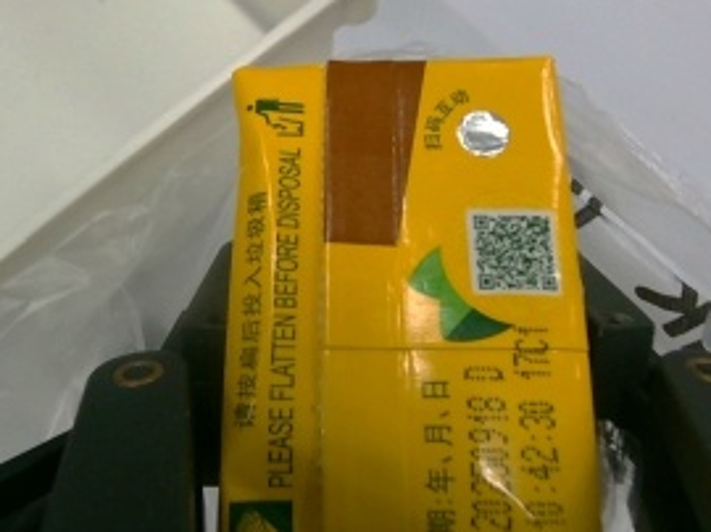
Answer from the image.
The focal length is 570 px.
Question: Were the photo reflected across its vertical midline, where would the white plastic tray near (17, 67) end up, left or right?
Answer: right

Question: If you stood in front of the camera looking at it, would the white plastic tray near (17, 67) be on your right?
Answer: yes

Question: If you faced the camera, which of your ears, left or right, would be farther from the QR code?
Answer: right

